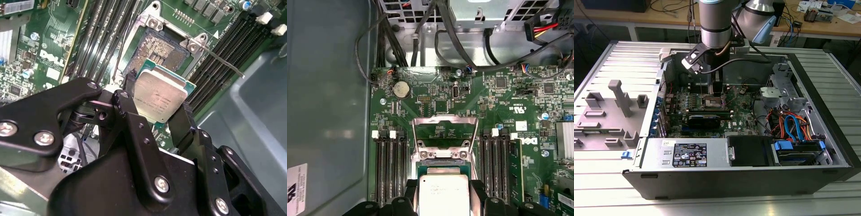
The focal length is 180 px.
From the camera, how far is the surface at <337, 166>? A rough figure will do.
about 6 in
Which is the closer of the two, the surface at <492, 61> or the surface at <555, 191>?
the surface at <555, 191>
Taking 4.1 in as the threshold, is the surface at <438, 97> beyond it from the camera?
yes
Does the surface at <449, 62> sit beyond the 5 in mark from the camera?
yes
I want to know how far the surface at <393, 177> is from the camera. A rough figure will do.
about 8 in
Guess how far the surface at <357, 149> is from the lens. A rough figure will do.
about 8 in
